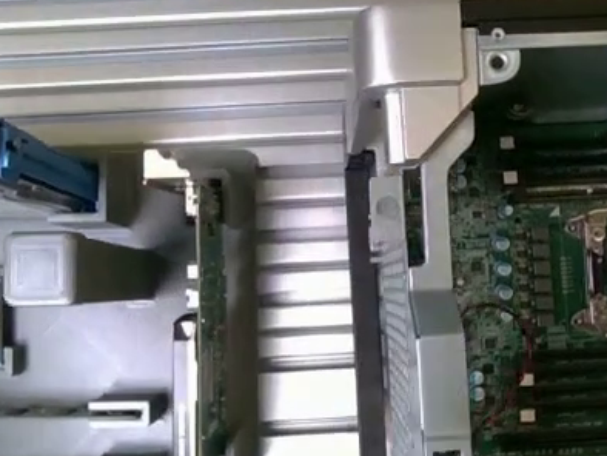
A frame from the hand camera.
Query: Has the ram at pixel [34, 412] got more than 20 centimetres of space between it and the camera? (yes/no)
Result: Yes
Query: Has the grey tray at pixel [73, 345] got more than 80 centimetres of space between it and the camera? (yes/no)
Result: No
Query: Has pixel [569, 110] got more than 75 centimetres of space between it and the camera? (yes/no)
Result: No
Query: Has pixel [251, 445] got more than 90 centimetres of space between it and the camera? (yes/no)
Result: No
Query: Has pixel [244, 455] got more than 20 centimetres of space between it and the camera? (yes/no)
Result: Yes
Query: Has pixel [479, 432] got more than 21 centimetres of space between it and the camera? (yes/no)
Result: Yes
